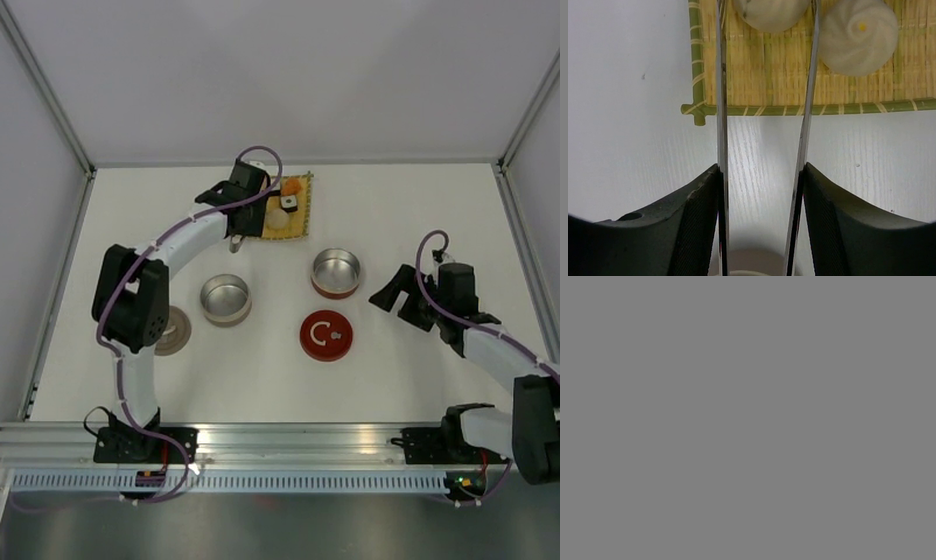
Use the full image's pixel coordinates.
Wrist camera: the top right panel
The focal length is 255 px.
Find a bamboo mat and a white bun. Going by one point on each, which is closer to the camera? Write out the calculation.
Bamboo mat: at (765, 71), depth ~ 21.4 cm
White bun: at (772, 3), depth ~ 17.8 cm
Compare the depths: 17.8 < 21.4
Answer: white bun
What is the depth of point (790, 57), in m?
0.211
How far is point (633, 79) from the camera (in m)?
0.236
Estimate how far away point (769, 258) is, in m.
0.236
